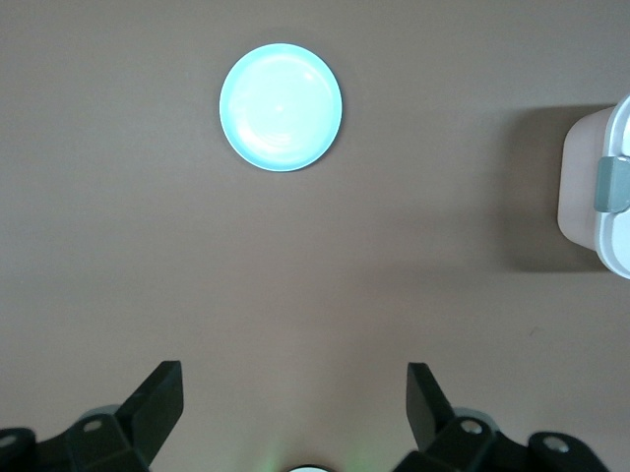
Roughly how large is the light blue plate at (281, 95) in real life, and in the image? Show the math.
Physical span ≈ 18.7 cm
Opposite edges: (236, 63), (325, 151)
Apparent span = √((325 − 236)² + (151 − 63)²) = 125 px
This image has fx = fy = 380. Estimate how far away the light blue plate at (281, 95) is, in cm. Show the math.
Depth = focal length × physical span / apparent span = 380 × 18.7 / 125 = 56.8 cm
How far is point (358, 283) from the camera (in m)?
0.636
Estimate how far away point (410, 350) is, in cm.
65.4
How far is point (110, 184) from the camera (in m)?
0.624
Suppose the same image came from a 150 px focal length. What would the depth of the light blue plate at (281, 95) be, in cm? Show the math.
Depth = focal length × physical span / apparent span = 150 × 18.7 / 125 = 22.4 cm
